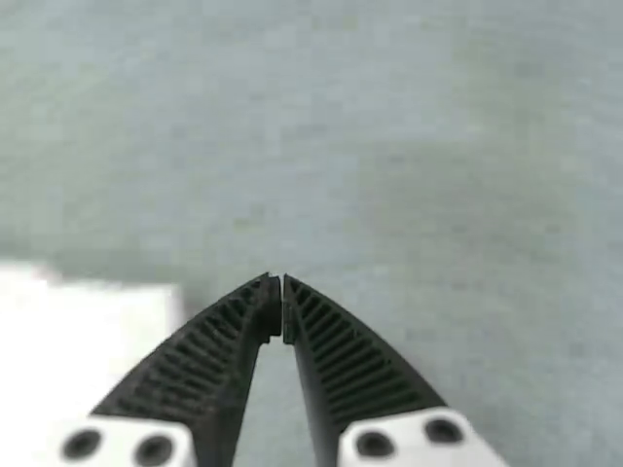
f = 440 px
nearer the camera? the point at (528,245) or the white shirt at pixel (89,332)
white shirt at pixel (89,332)
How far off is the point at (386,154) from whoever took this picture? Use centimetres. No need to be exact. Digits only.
22
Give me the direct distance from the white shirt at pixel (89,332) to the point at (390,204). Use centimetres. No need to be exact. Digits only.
16
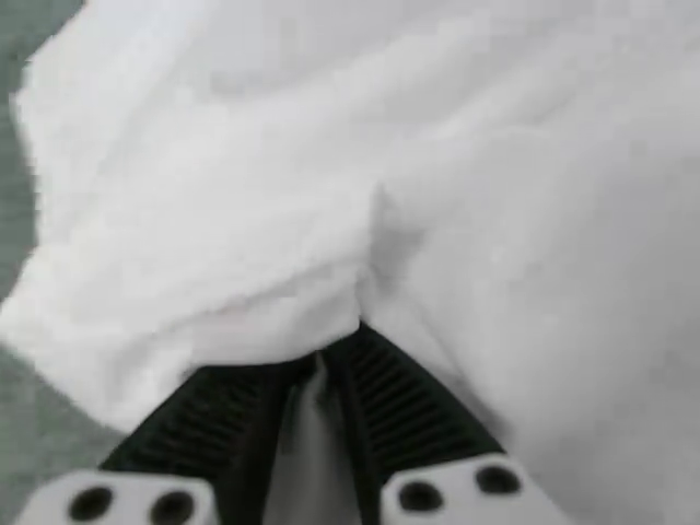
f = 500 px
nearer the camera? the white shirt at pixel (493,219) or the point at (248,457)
point at (248,457)
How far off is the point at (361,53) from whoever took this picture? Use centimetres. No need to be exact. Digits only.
12
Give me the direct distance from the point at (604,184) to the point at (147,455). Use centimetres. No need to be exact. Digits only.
13
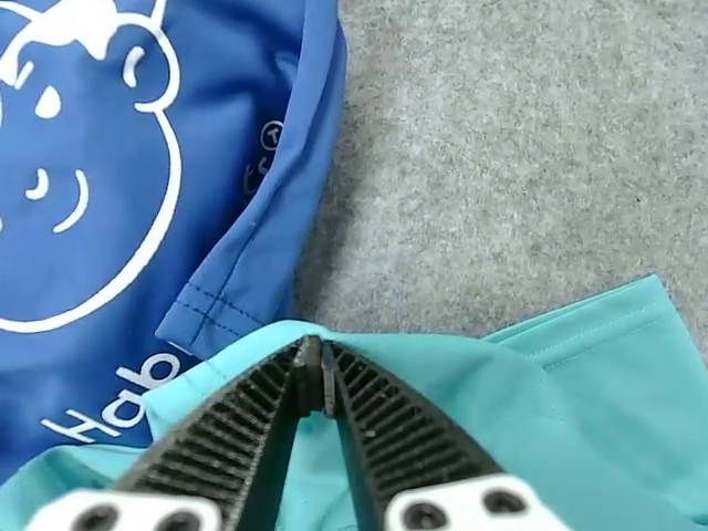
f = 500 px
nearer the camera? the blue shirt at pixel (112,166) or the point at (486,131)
blue shirt at pixel (112,166)
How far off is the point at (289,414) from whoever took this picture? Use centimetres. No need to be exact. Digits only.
11
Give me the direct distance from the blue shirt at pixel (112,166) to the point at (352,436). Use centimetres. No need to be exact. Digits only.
11
